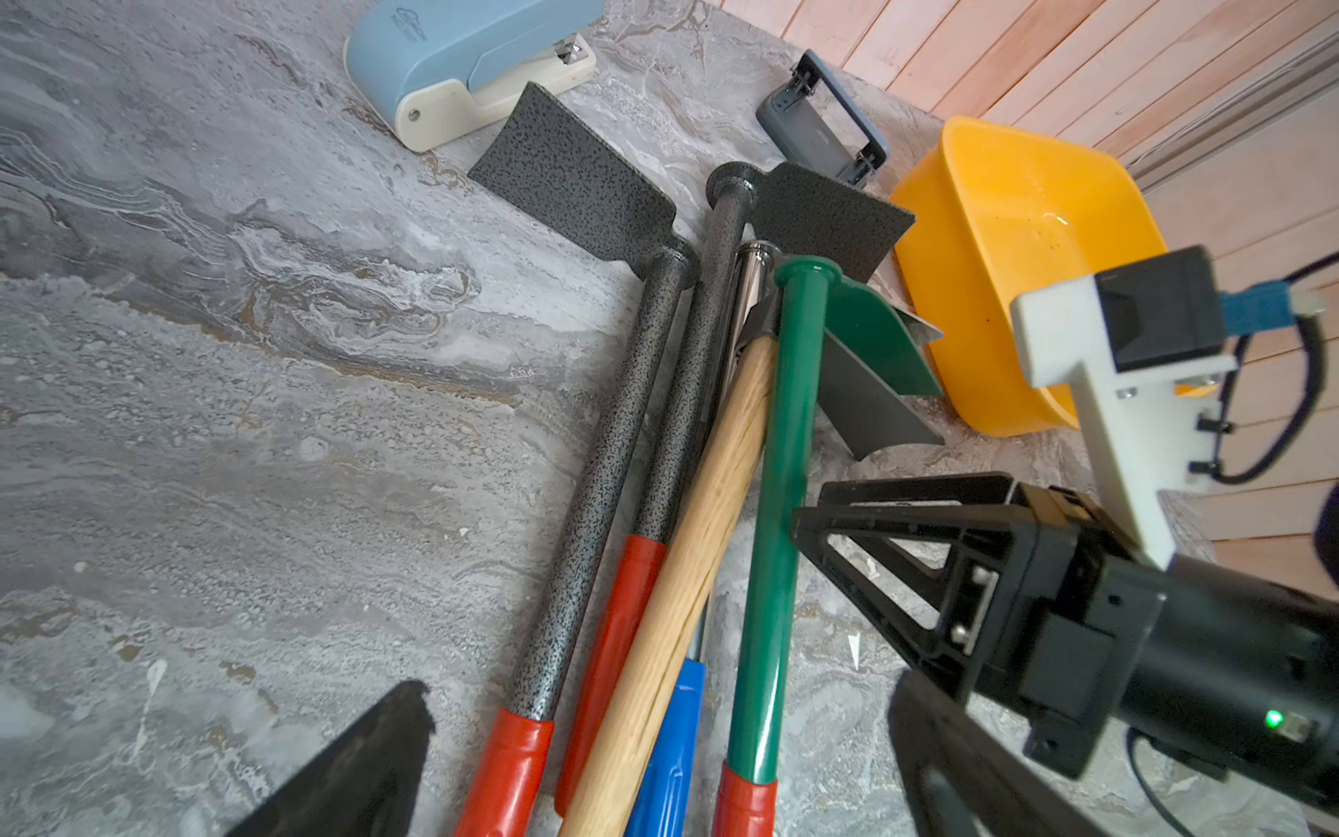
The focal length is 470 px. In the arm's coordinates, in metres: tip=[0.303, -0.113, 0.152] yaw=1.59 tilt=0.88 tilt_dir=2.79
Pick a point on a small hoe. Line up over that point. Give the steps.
Small hoe: at (782, 471)
Where the gripper would land: (549, 649)
Error right in the picture ≈ 0.093 m
Error up in the picture ≈ 0.069 m
Picture right, in the arm's axes = (cos(yaw), sin(yaw)) = (cos(1.59), sin(1.59)) = (-0.019, 1.000)
Picture up, in the arm's axes = (-sin(yaw), cos(yaw)) = (-1.000, -0.019)
Move = error right × picture right + error up × picture up = 0.093 × (-0.019, 1.000) + 0.069 × (-1.000, -0.019) = (-0.071, 0.092) m
New position = tip + move = (0.303, -0.113) + (-0.071, 0.092) = (0.232, -0.021) m
Length of the move = √((-0.071)² + 0.092²) = 0.116 m
Lined up to begin with (within 0.02 m)? 0.116 ≥ 0.02, so no
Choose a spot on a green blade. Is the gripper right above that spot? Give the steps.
Green blade: at (878, 339)
Where the gripper would land: (549, 649)
Error right in the picture ≈ 0.179 m
Error up in the picture ≈ 0.156 m
Picture right, in the arm's axes = (cos(yaw), sin(yaw)) = (cos(1.59), sin(1.59)) = (-0.019, 1.000)
Picture up, in the arm's axes = (-sin(yaw), cos(yaw)) = (-1.000, -0.019)
Move = error right × picture right + error up × picture up = 0.179 × (-0.019, 1.000) + 0.156 × (-1.000, -0.019) = (-0.159, 0.176) m
New position = tip + move = (0.303, -0.113) + (-0.159, 0.176) = (0.144, 0.063) m
Length of the move = √((-0.159)² + 0.176²) = 0.237 m
Lined up (within 0.02 m)? 0.237 ≥ 0.02, so no
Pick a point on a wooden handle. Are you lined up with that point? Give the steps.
Wooden handle: at (694, 542)
Where the gripper would land: (549, 649)
Error right in the picture ≈ 0.057 m
Error up in the picture ≈ 0.040 m
Picture right, in the arm's axes = (cos(yaw), sin(yaw)) = (cos(1.59), sin(1.59)) = (-0.019, 1.000)
Picture up, in the arm's axes = (-sin(yaw), cos(yaw)) = (-1.000, -0.019)
Move = error right × picture right + error up × picture up = 0.057 × (-0.019, 1.000) + 0.040 × (-1.000, -0.019) = (-0.041, 0.056) m
New position = tip + move = (0.303, -0.113) + (-0.041, 0.056) = (0.262, -0.057) m
Length of the move = √((-0.041)² + 0.056²) = 0.069 m
Lined up (within 0.02 m)? 0.069 ≥ 0.02, so no
